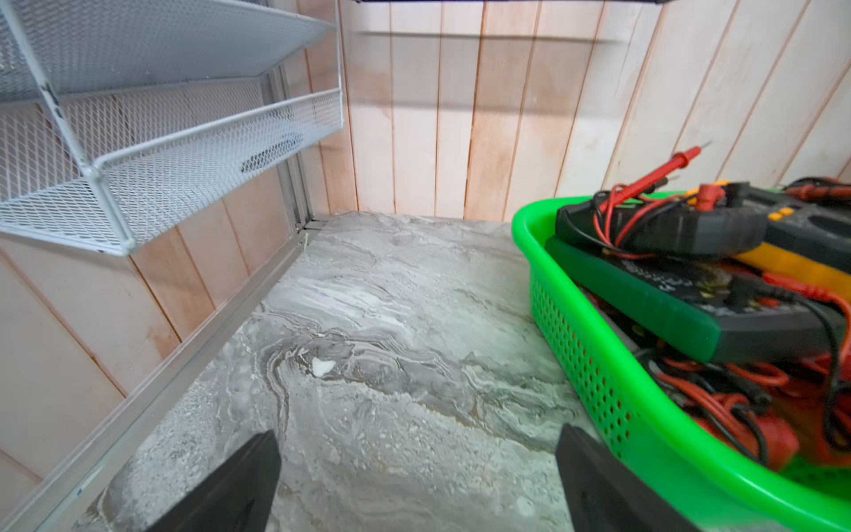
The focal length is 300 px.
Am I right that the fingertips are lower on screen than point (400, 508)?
no

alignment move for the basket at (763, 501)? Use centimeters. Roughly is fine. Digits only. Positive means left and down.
(-12, 3)

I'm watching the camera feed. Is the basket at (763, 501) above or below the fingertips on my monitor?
below

